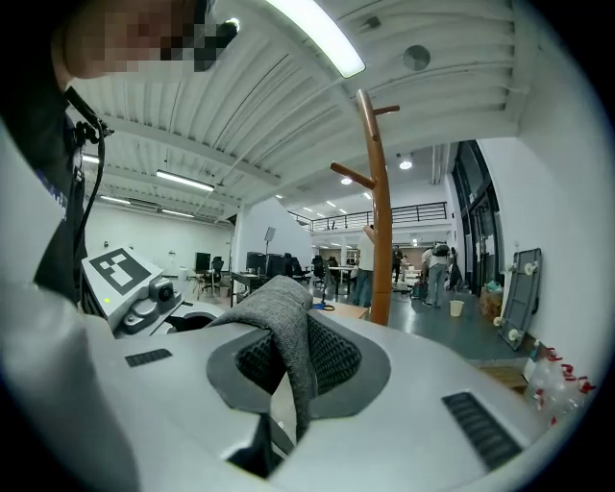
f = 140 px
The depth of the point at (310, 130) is 1.63 m.
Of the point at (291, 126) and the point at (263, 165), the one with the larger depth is the point at (263, 165).
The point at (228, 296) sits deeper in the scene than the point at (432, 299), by 1.43 m.
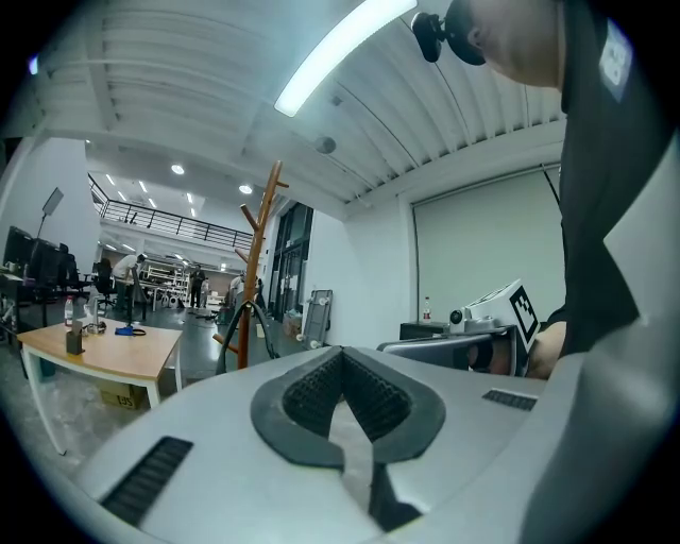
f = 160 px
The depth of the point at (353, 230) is 2.63 m.
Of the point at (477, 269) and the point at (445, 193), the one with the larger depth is the point at (445, 193).
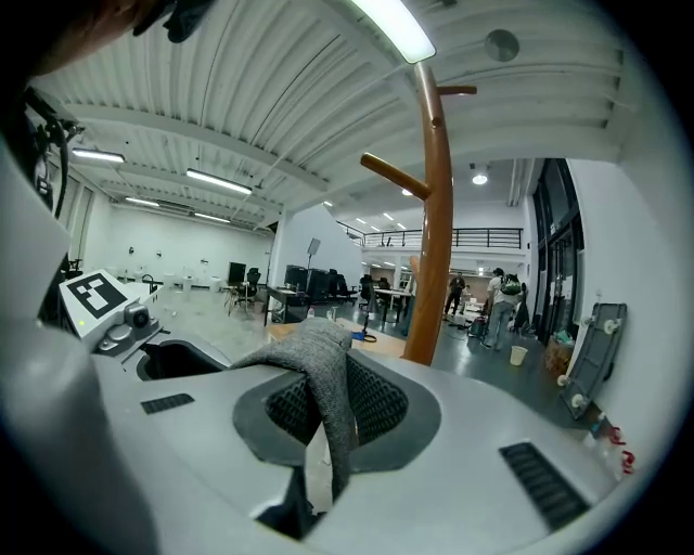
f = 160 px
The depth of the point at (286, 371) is 0.08 m.
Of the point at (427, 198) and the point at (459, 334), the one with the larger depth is the point at (459, 334).
